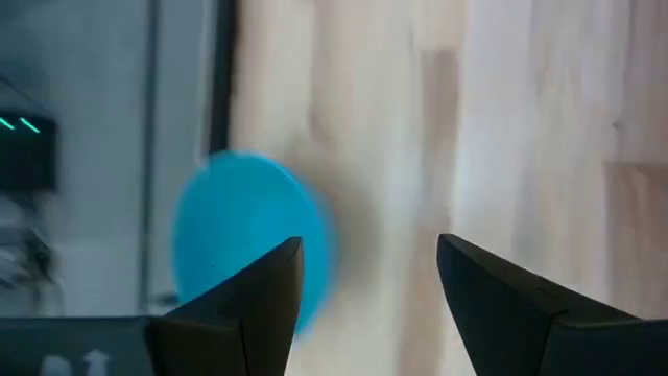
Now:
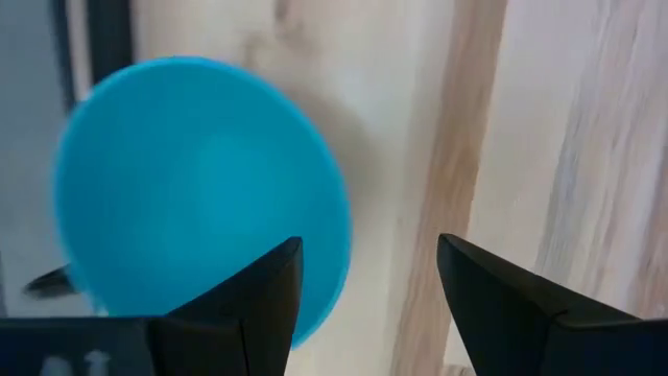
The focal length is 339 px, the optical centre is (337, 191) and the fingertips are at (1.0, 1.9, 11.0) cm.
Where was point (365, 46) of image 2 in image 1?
[366, 139]
